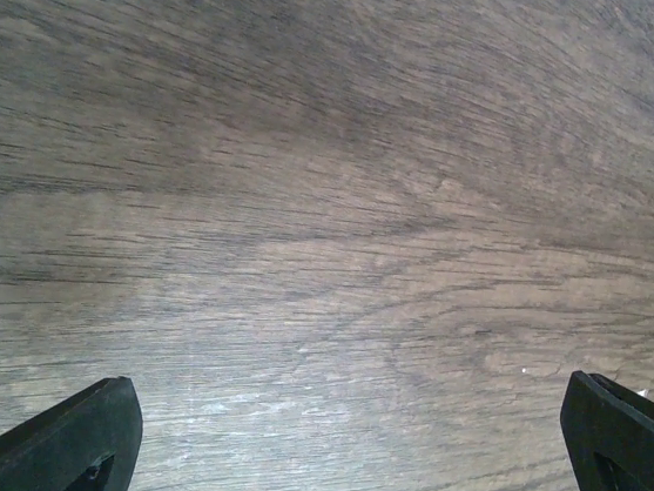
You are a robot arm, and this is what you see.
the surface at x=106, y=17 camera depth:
4.2 in
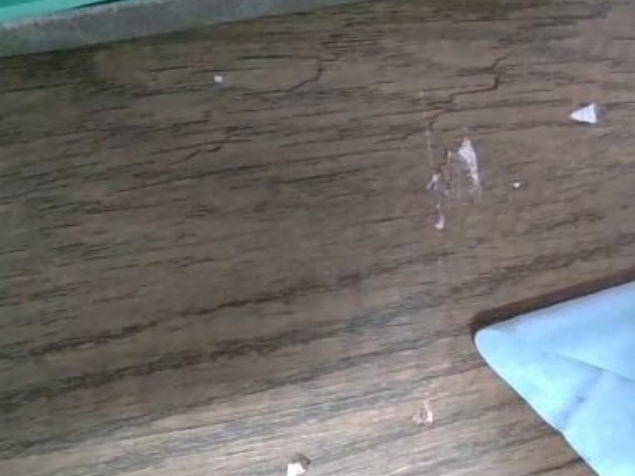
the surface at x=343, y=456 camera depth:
5.9 in
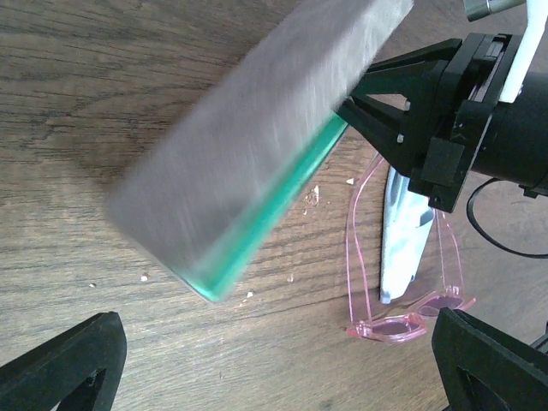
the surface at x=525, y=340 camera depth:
22.1 in
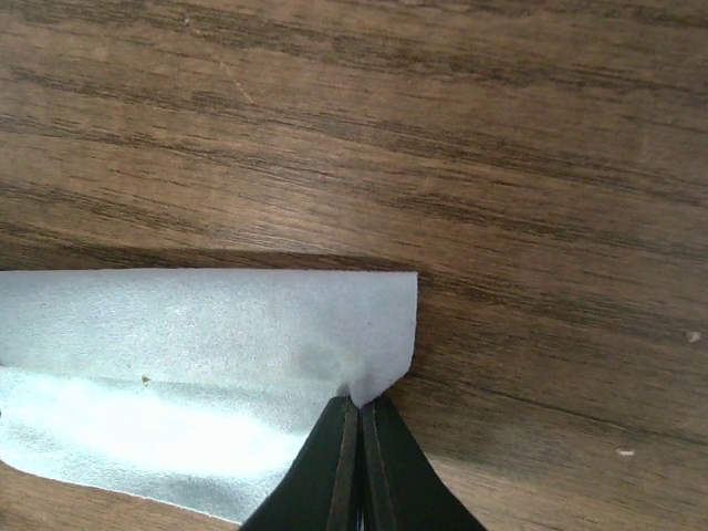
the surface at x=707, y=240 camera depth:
2.8 in
